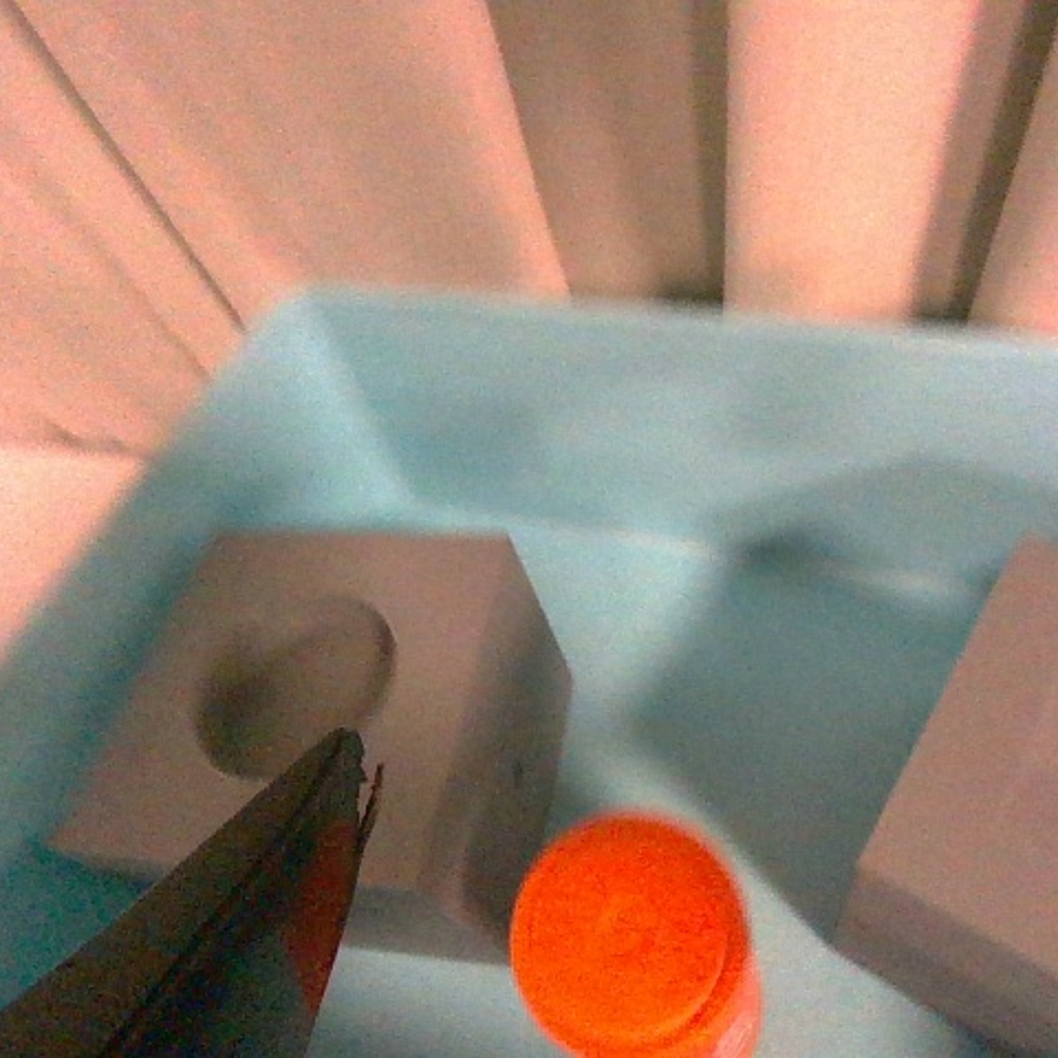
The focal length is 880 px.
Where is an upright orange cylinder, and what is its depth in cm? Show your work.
Pixel: (633, 937)
Endpoints: (510, 934), (750, 934)
Size in pixels = 750 - 510 = 240 px
Actual size ~ 4.5 cm
Depth = focal length * actual size / size in pixels = 880 * 4.5 / 240 = 16.5 cm
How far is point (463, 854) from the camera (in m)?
0.194
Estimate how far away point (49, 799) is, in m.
0.214
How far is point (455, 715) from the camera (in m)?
0.199
